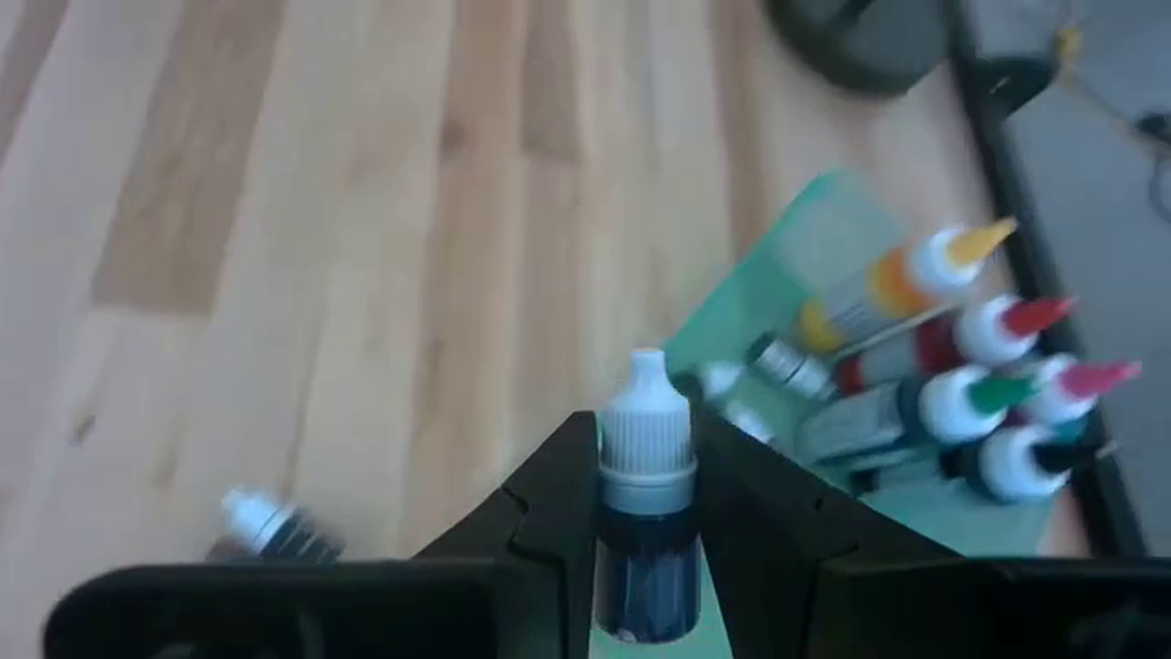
When you look at this picture and think about how far things are from the camera, which would you say is nearer, the bottle at (x=921, y=275) or the white cap at (x=648, y=456)? the white cap
From this photo, how wide is the white cap at (x=648, y=456)? 1.4 cm
